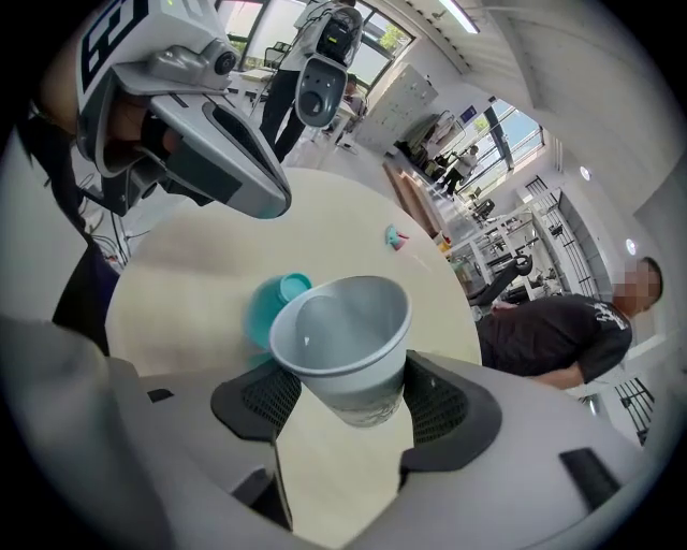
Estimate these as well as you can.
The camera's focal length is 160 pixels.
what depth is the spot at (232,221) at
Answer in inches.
9.4 inches
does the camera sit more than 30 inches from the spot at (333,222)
nope
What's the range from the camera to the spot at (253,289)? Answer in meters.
0.219 meters
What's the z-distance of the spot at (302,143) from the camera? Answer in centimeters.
190.7 centimeters
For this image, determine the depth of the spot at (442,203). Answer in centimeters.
336.0 centimeters
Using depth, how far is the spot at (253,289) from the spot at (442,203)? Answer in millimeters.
4258 millimeters
